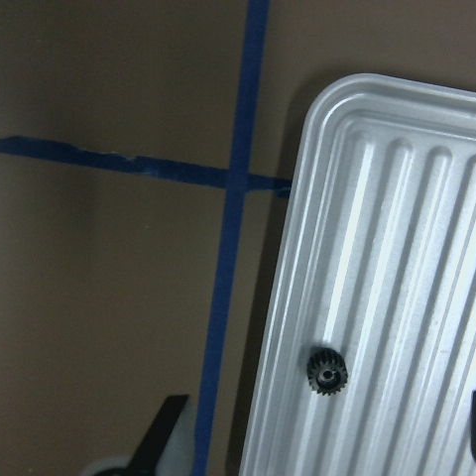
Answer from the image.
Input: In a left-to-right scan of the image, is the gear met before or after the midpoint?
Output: After
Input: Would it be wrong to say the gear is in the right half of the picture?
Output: No
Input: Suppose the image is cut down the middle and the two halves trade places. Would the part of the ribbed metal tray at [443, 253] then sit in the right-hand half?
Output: No
